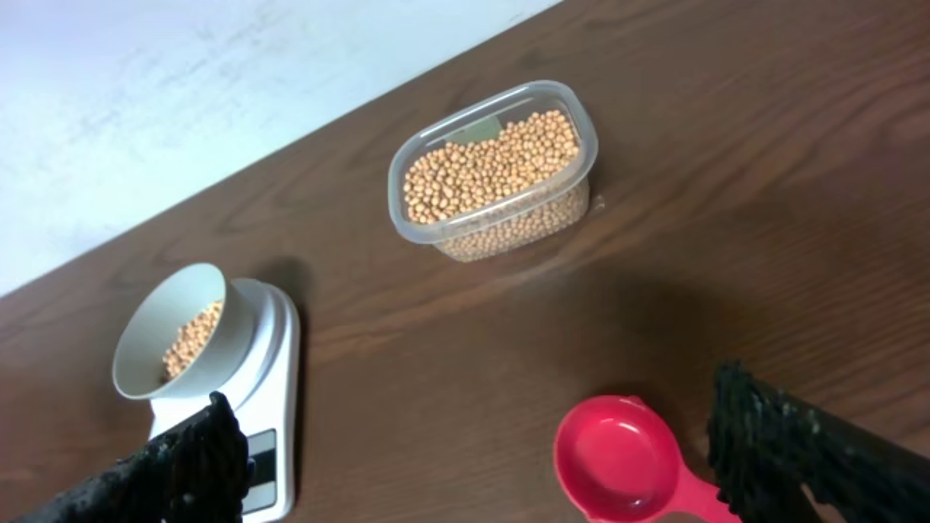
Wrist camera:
In gripper coordinates, how is the scoop at pixel (628, 480) offset from the fingertips? No need to be exact. Reply in plain English.
Head 9 cm to the right, 14 cm down and 11 cm forward.
How far ahead of the fingertips is the bowl at pixel (198, 285), measured along the gripper's pointing direction? No need to be exact. Reply in plain English.
I'd say 31 cm.
The bowl at pixel (198, 285) is to the right of the end effector, true? Reply YES or NO.
NO.
Which way to the scale at pixel (259, 390) from the tool tip, left or right? Reply in plain English.
Left, as far as I can tell.
Suppose you drive the end effector forward by 13 cm. Would you still come up short of the scale at pixel (259, 390)? Reply YES or NO.
YES.
